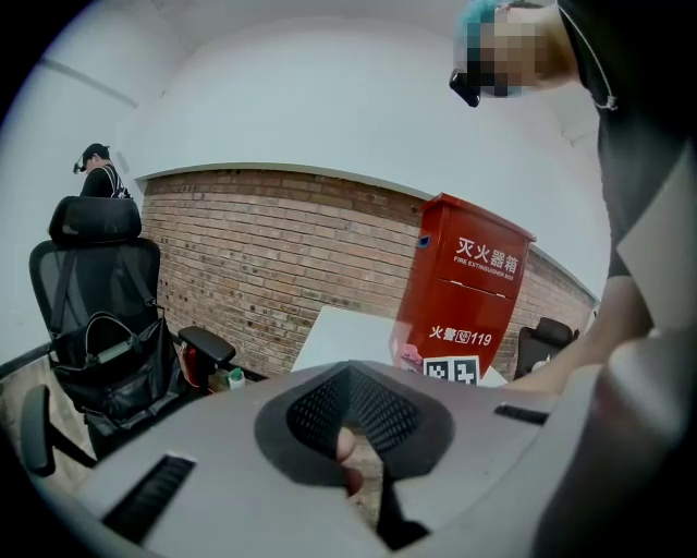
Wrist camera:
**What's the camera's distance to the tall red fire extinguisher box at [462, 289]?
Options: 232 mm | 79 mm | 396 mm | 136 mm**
396 mm

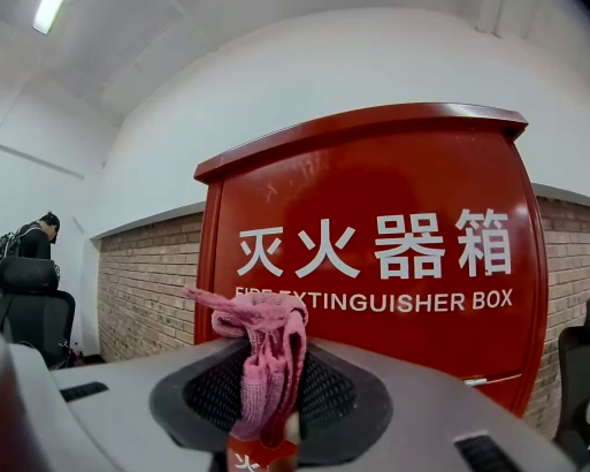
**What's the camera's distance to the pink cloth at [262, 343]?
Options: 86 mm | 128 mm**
86 mm

